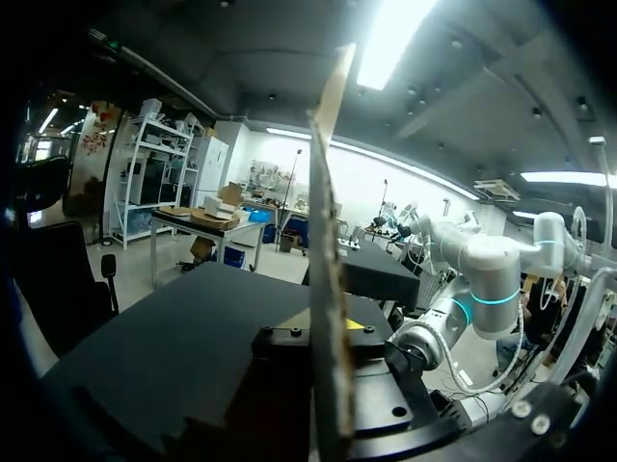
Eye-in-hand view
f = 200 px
Who's farther from the camera here, the spot at (x=180, y=157) or the spot at (x=394, y=272)?
the spot at (x=180, y=157)
What distance is the spot at (x=308, y=101) from the camera at, in m?
3.74m
Is the spot at (x=254, y=232) farther from the camera than the spot at (x=167, y=262), or is it the other way around?
the spot at (x=254, y=232)
Estimate the real-world distance between the spot at (x=197, y=288) and the spot at (x=254, y=232). (in m)
3.39m
